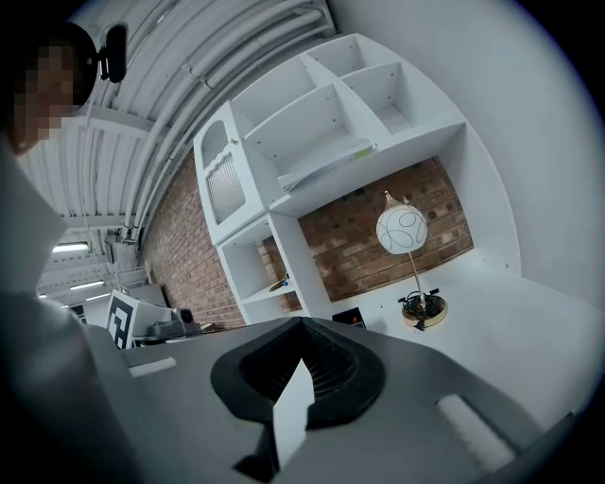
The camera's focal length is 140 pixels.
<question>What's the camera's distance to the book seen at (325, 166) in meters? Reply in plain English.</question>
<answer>About 0.331 m from the camera.</answer>
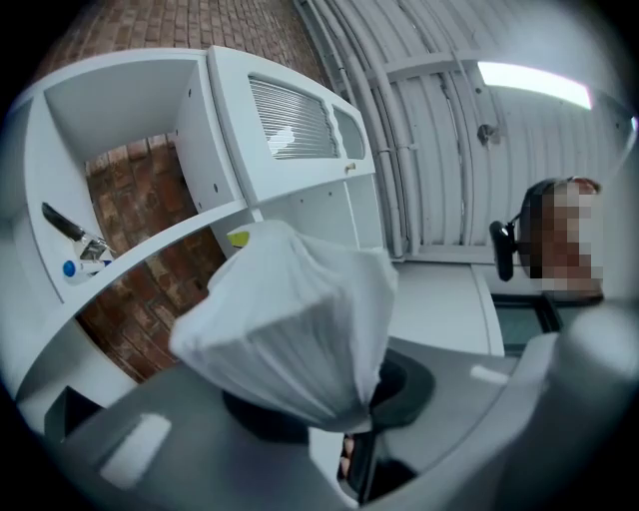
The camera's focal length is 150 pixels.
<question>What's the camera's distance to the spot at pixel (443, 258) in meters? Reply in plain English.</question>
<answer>About 1.108 m from the camera.</answer>
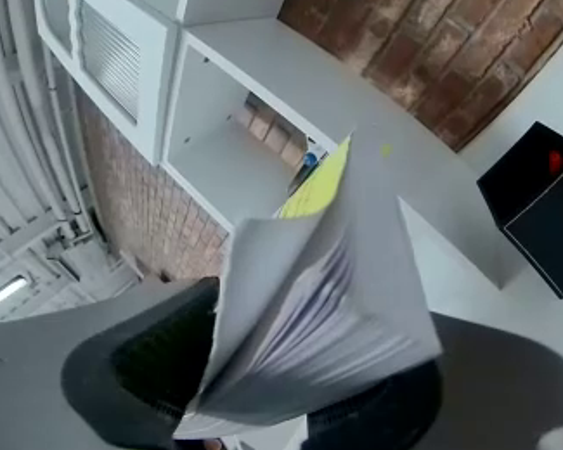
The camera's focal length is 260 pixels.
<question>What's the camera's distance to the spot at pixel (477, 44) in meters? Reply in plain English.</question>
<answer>About 0.284 m from the camera.</answer>
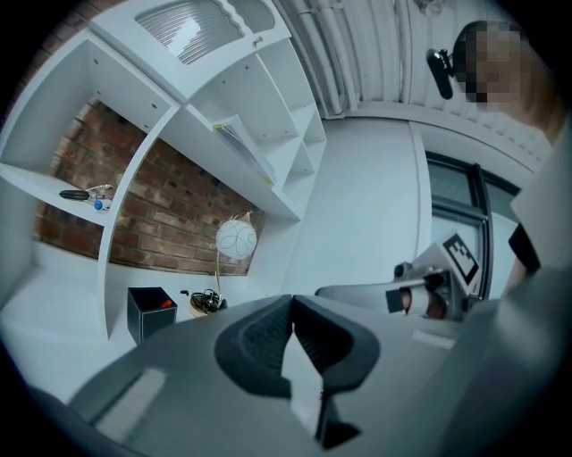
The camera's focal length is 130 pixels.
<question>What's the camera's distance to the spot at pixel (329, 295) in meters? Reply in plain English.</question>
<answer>About 0.110 m from the camera.</answer>
